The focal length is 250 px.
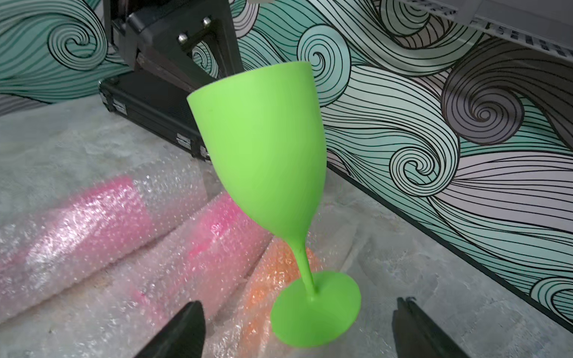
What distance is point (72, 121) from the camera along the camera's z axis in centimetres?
51.6

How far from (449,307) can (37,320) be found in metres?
0.560

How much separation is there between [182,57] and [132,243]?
273 millimetres

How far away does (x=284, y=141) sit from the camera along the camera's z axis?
136mm

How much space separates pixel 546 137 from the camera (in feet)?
1.216

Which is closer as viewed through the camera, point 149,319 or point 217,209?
point 149,319

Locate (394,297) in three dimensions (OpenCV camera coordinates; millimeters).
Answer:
(174, 178, 405)

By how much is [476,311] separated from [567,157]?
264 mm

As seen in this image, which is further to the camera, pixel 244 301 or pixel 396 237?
pixel 396 237

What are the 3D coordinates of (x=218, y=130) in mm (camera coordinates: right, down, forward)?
(-37, -25, 137)

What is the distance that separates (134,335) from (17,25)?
2.155ft

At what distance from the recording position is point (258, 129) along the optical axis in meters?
0.131

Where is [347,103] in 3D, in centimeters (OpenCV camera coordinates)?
(13.3, -15.4, 53.9)

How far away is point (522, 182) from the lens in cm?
40.9

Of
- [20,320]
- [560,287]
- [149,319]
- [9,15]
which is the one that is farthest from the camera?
[9,15]

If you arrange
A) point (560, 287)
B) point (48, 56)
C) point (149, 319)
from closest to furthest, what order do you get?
1. point (149, 319)
2. point (560, 287)
3. point (48, 56)

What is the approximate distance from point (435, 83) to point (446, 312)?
0.358m

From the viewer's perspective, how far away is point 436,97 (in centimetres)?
43.8

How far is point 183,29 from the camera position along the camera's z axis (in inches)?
6.42

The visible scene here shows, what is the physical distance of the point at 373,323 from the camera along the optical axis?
36.5 centimetres

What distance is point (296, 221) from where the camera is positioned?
161 millimetres

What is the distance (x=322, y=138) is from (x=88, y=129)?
55.8 cm

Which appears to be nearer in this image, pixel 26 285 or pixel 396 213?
pixel 26 285
